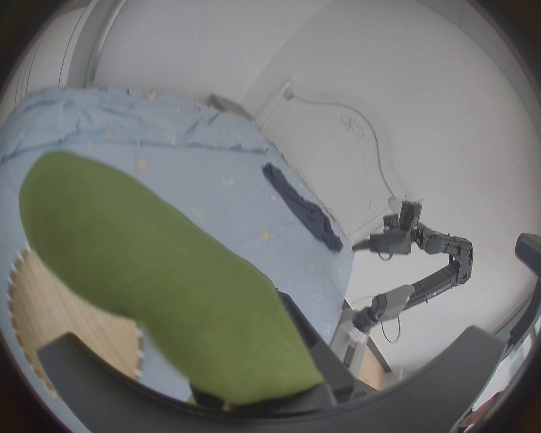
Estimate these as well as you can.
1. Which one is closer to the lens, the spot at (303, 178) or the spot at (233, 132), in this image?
The spot at (233, 132) is nearer the lens.
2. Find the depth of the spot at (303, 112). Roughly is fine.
Somewhere near 1.02m.
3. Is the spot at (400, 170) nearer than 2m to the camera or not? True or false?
true
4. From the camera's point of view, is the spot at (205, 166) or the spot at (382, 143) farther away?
The spot at (382, 143), by depth.
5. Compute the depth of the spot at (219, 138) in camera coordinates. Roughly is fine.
The camera is 0.63m from the spot at (219, 138).
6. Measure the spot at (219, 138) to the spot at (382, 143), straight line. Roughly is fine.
It's about 0.98m.
